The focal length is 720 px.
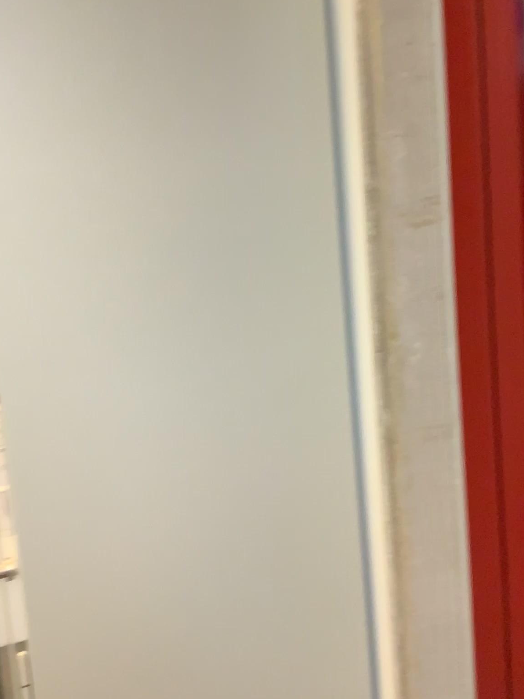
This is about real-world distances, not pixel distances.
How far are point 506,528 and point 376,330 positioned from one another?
0.32 meters

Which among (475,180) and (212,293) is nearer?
(475,180)

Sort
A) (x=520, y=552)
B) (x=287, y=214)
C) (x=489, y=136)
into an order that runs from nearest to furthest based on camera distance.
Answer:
(x=489, y=136) → (x=520, y=552) → (x=287, y=214)

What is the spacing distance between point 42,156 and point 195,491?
1.61 ft

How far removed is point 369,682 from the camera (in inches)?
47.1

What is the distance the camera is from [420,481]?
1048 millimetres

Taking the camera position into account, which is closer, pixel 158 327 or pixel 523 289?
pixel 523 289

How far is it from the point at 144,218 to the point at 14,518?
0.43 m

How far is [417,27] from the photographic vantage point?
949 millimetres

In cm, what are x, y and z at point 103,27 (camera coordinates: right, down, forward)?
(-20, -41, 92)

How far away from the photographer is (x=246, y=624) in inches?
42.4

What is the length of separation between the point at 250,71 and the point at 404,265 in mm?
348

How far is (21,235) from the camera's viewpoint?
900mm

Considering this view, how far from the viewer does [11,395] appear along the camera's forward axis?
94cm

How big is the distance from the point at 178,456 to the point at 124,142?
43cm

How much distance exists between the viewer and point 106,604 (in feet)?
3.25

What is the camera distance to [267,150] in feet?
3.34

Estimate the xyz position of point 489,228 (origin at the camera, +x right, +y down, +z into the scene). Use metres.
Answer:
(0.29, -0.15, 0.91)

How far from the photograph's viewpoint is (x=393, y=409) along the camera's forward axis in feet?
3.42

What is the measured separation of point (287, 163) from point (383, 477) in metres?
0.49

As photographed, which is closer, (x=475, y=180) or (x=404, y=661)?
(x=475, y=180)

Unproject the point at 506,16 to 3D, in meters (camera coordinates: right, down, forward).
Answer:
(0.29, -0.40, 0.84)

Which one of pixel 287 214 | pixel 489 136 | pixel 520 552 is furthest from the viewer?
pixel 287 214
